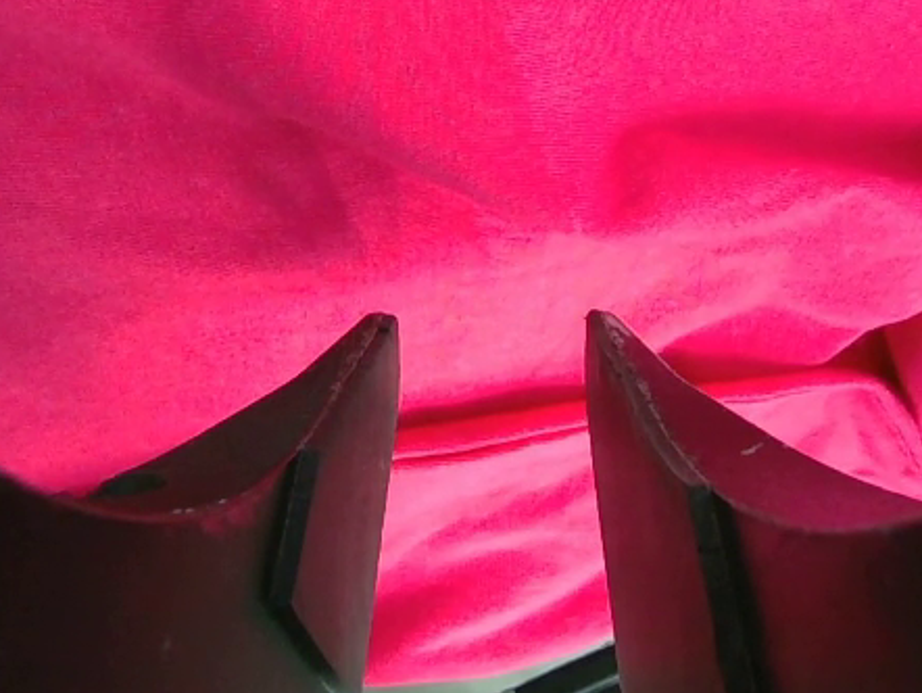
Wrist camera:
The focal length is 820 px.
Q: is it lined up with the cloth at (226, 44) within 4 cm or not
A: no
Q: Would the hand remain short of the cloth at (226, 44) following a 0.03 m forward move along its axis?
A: no
